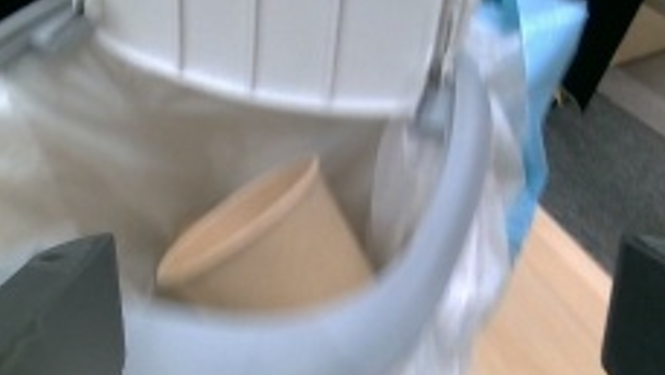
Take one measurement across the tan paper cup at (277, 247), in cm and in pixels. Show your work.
Physical span ≈ 6.6 cm
Edge pixels: (175, 299), (342, 216)
Span in the image = √((342 - 175)² + (299 - 216)²) = 186 px
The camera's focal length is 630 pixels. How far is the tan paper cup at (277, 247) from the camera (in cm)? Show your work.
Depth = focal length · physical span / span in the image = 630 · 6.6 / 186 = 22.4 cm
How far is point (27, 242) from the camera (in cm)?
25.7
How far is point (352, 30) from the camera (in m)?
0.227
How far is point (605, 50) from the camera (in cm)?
133.9
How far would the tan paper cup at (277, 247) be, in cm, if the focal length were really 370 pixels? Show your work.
Depth = focal length · physical span / span in the image = 370 · 6.6 / 186 = 13.1 cm
